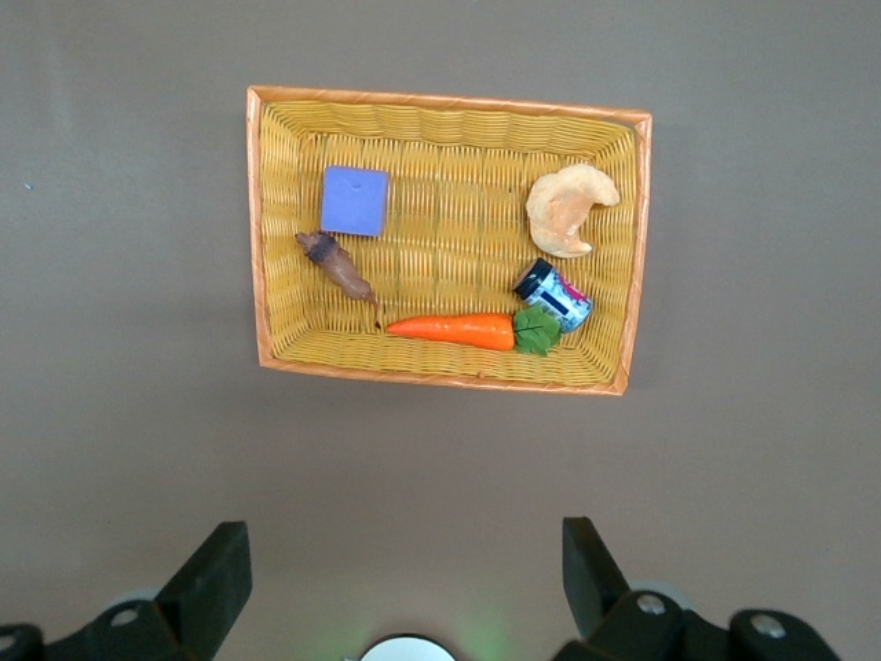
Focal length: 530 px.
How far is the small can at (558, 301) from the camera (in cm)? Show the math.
Real span ≈ 8.1 cm
Edge pixels: (525, 272), (582, 323)
Span in pixels = √((582 − 525)² + (323 − 272)²) = 76 px
Distance from the camera = focal length × real span / span in pixels = 530 × 8.1 / 76 = 56.5 cm
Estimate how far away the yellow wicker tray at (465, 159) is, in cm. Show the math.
Real span ≈ 39.3 cm
Edge pixels: (252, 230), (642, 253)
Span in pixels = √((642 − 252)² + (253 − 230)²) = 391 px
Distance from the camera = focal length × real span / span in pixels = 530 × 39.3 / 391 = 53.3 cm
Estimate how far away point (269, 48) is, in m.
0.56
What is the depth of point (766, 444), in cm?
63.2
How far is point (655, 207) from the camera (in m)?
0.58
